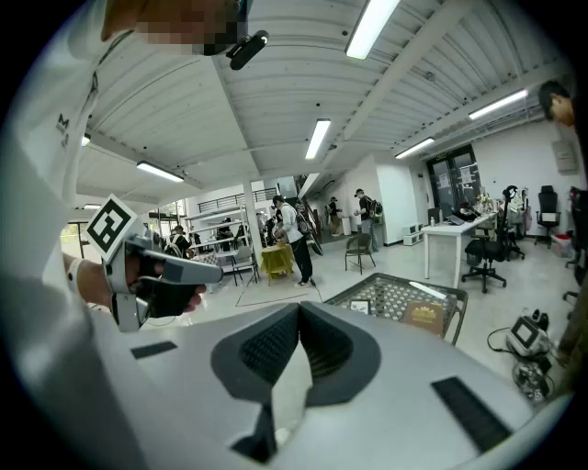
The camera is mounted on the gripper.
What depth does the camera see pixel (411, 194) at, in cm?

361.6 cm

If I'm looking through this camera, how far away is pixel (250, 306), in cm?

191.6 cm

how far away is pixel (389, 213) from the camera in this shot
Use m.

3.505 m

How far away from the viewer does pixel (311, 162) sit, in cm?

392.5 cm

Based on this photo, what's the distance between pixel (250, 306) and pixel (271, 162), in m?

3.446 m

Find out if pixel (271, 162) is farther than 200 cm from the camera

yep

